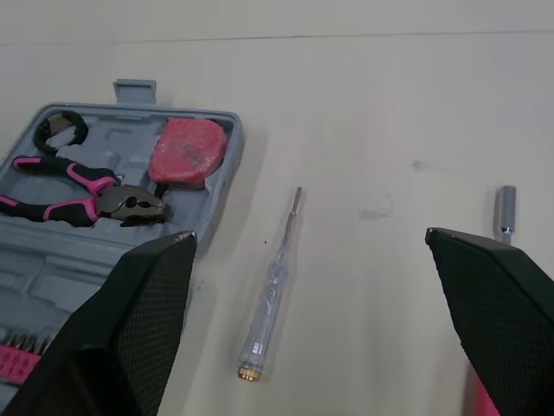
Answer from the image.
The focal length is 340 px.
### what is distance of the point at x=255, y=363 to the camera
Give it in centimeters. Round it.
20 cm

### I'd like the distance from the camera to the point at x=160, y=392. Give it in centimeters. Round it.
7 cm

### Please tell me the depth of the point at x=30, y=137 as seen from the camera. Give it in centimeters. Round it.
30 cm

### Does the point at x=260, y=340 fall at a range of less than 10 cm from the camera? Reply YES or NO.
NO

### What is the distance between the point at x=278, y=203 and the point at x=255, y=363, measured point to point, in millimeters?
109 mm

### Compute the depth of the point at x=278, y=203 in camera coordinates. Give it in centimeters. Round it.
25 cm

